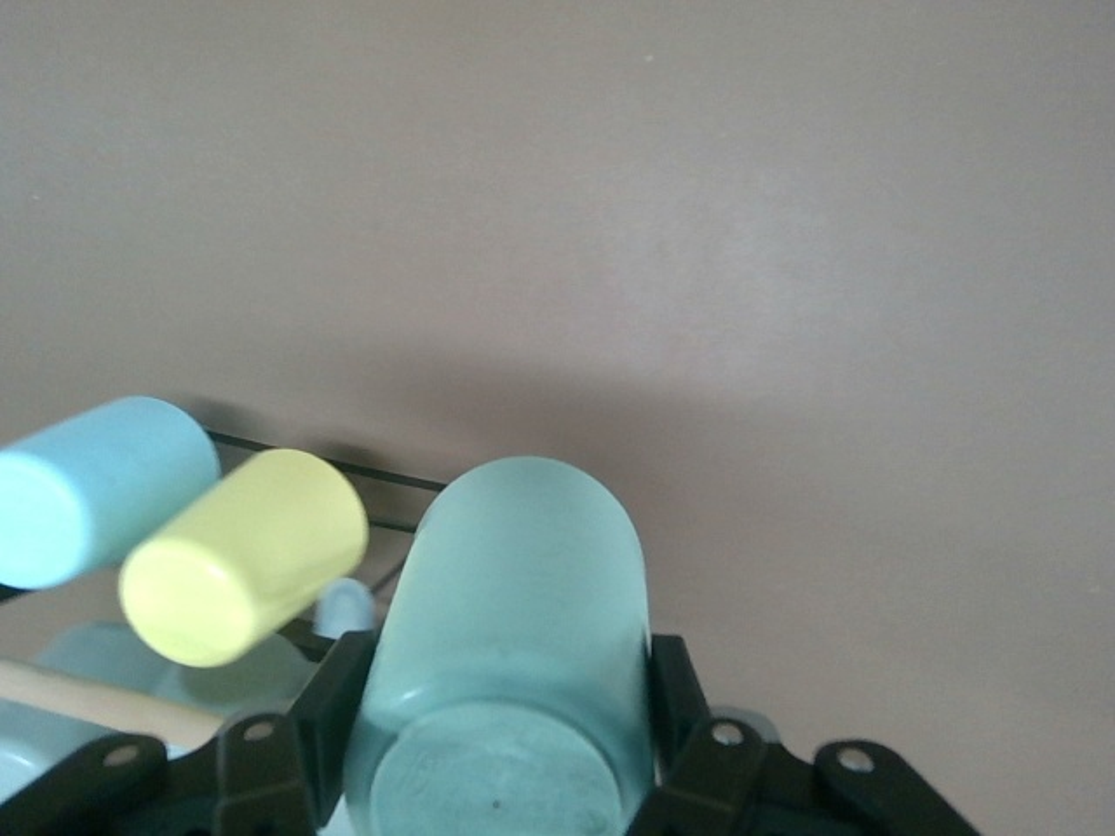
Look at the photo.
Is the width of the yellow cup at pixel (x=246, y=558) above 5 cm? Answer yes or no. Yes
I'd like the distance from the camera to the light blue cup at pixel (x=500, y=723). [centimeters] 11.5 cm
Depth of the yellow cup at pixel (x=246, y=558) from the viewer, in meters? 0.263 m
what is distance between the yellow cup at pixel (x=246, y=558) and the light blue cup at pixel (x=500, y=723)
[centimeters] 18.5 cm
